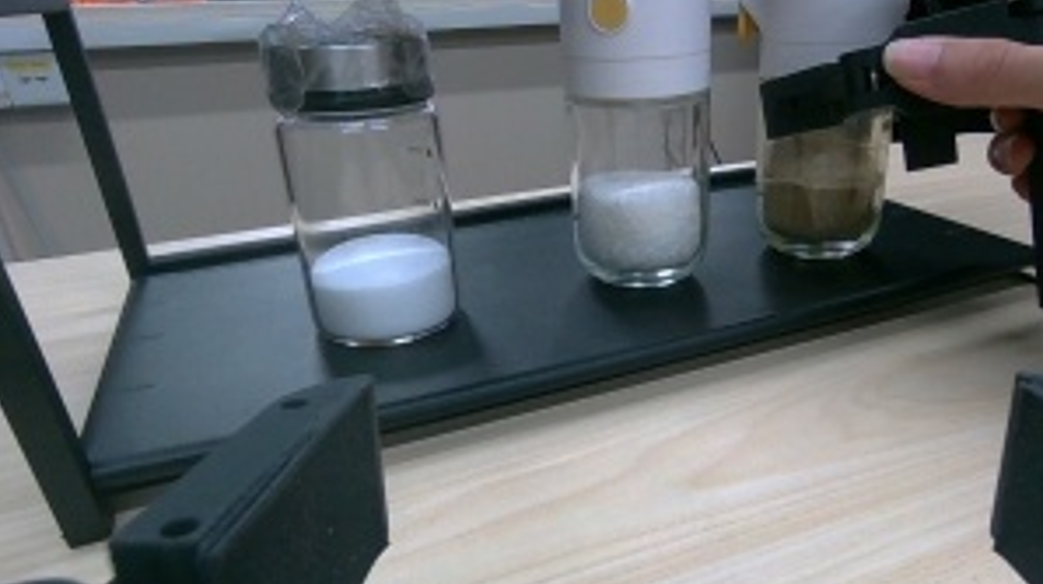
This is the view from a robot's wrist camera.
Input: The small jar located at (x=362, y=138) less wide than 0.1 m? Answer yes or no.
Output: yes
